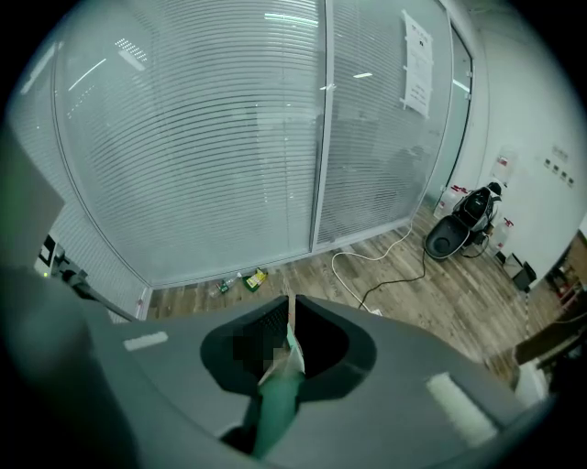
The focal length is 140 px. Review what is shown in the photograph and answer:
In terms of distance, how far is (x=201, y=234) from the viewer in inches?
25.62

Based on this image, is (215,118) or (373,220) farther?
(373,220)

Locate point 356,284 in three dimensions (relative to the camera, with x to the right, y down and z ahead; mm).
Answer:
(406, 347, 823)

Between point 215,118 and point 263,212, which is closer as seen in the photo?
point 215,118

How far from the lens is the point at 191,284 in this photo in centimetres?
80.4

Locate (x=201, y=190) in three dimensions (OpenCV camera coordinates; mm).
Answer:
(-398, -178, 526)

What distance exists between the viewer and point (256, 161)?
0.538 meters

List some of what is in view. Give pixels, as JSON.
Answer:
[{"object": "broom handle", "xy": [276, 404]}, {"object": "glass wall", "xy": [230, 138]}]

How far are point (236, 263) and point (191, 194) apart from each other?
509 mm

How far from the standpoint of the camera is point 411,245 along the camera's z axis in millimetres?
1071

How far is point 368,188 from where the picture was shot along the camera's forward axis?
0.828 m

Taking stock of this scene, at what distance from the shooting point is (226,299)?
748 mm

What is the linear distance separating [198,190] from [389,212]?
1379 mm

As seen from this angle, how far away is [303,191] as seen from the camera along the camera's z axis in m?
0.706

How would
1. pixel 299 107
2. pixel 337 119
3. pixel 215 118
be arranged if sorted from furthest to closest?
pixel 337 119 > pixel 299 107 > pixel 215 118

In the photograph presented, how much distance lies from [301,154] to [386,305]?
966 mm

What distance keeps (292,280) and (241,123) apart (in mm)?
862

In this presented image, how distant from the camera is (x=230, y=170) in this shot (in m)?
0.524
